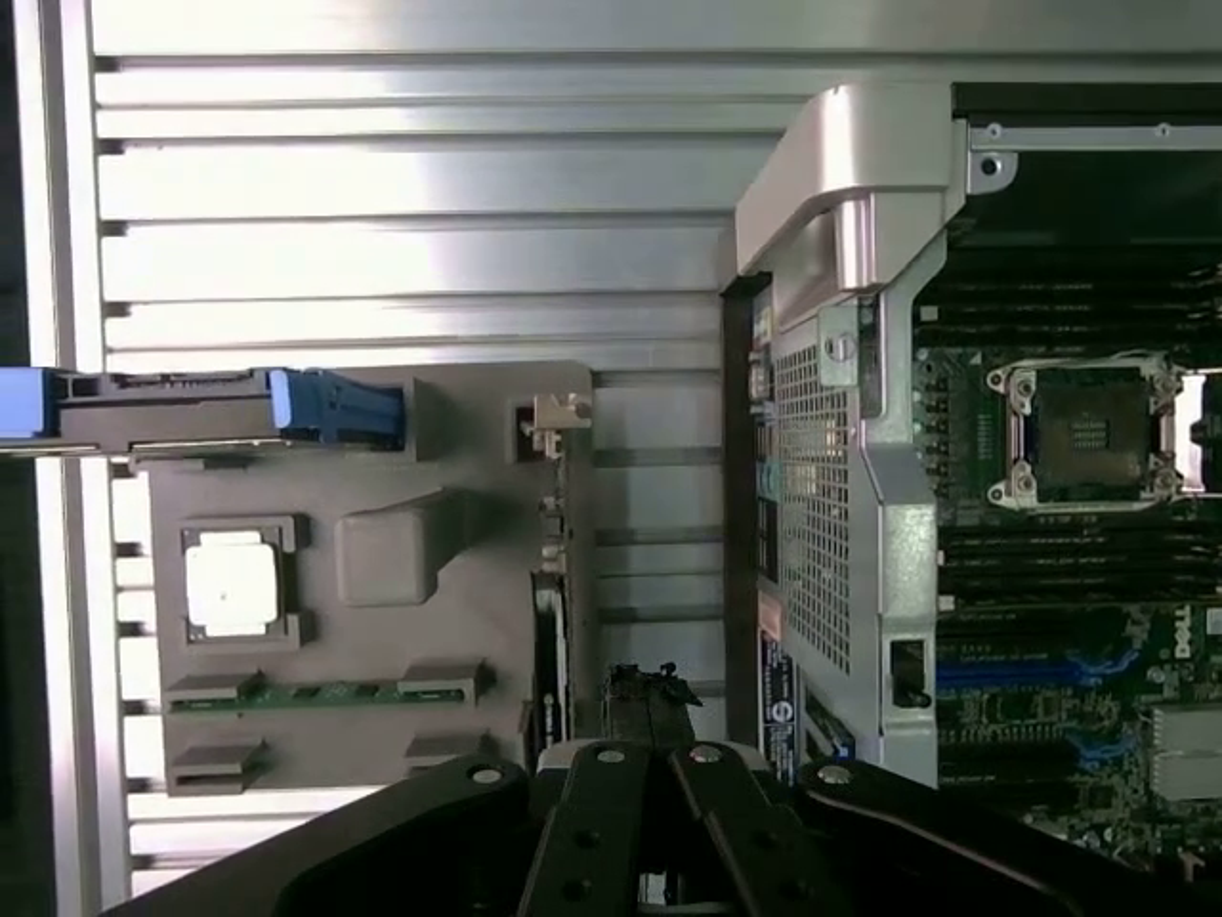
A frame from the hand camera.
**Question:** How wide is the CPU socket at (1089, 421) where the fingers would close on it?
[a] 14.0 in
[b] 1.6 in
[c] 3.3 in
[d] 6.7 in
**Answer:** [c] 3.3 in

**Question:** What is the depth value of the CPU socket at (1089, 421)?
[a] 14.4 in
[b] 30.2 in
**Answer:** [a] 14.4 in

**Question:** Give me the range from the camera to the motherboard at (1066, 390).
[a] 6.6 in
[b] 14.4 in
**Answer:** [b] 14.4 in

